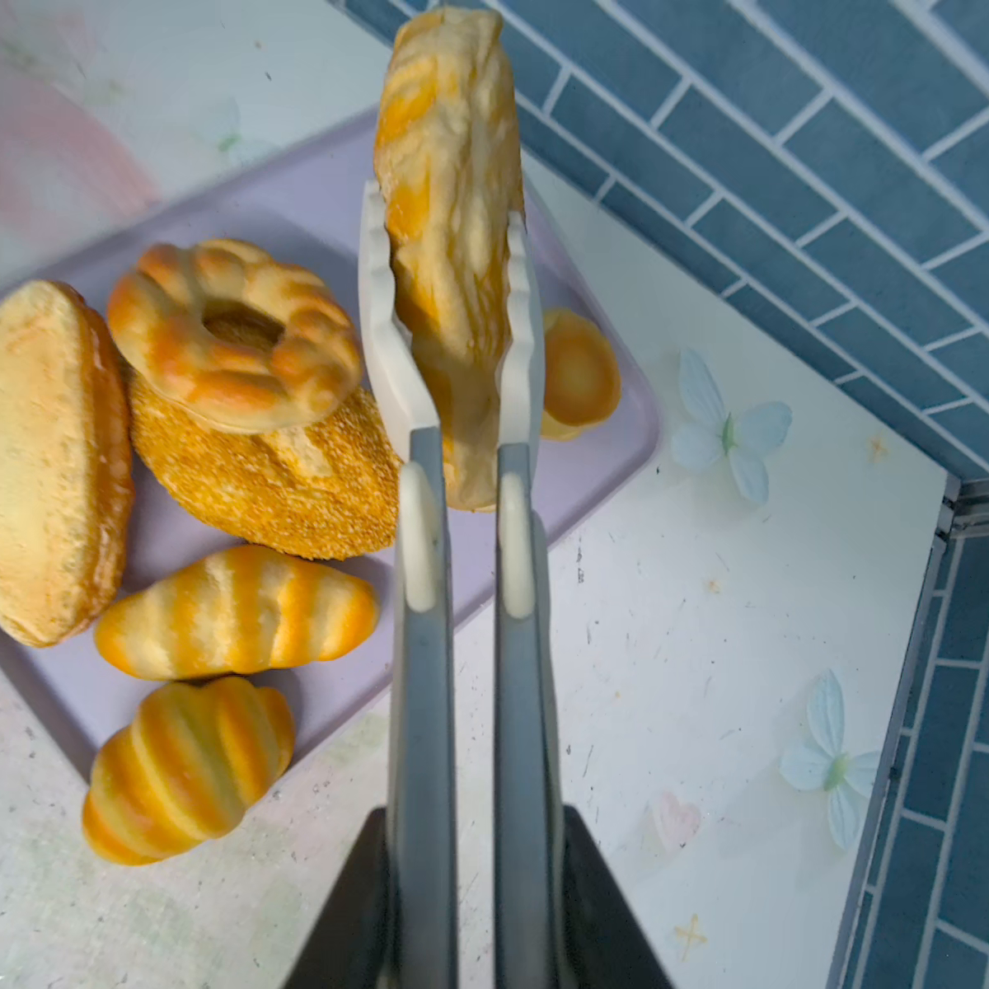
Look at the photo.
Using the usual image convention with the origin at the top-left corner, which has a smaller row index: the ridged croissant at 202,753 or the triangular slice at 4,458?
The triangular slice.
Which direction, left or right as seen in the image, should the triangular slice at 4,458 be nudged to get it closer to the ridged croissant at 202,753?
Right.
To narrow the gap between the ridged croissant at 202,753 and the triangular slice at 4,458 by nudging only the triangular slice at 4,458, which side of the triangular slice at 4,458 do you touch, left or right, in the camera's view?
Left.
